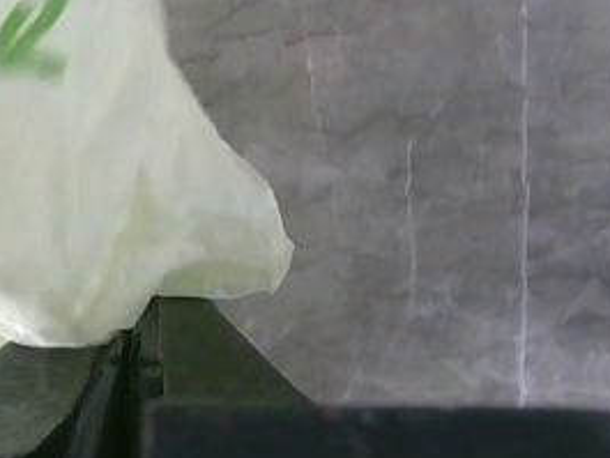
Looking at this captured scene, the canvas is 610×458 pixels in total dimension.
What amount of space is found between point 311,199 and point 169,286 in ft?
0.295

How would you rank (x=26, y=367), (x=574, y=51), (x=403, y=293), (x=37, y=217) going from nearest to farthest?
(x=26, y=367) < (x=37, y=217) < (x=574, y=51) < (x=403, y=293)

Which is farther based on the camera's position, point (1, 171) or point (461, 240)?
point (461, 240)

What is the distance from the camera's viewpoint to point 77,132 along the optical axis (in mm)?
122

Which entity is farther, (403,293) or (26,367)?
(403,293)

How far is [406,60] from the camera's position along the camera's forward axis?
18.6 centimetres

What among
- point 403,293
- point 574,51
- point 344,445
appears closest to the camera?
point 344,445

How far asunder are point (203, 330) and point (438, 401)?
0.119 metres

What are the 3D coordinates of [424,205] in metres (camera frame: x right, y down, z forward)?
(0.024, -0.005, 0.195)

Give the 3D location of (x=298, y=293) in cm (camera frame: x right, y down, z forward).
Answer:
(-0.2, 1.4, 20.9)

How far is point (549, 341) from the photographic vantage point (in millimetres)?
198

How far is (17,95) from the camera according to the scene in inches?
4.79

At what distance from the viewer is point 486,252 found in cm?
19.5

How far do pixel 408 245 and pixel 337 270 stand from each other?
1.7cm

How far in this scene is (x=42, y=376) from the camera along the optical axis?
0.084 m

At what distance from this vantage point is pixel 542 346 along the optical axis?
19.9cm

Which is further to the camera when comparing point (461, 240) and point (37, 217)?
point (461, 240)

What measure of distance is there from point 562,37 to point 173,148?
0.088 m

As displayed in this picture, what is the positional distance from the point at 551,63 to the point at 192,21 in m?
0.075

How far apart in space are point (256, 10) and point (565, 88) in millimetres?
64

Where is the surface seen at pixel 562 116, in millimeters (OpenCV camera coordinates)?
(50, -22, 183)

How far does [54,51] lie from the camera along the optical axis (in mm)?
124

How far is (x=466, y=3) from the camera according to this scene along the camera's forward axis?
180 millimetres
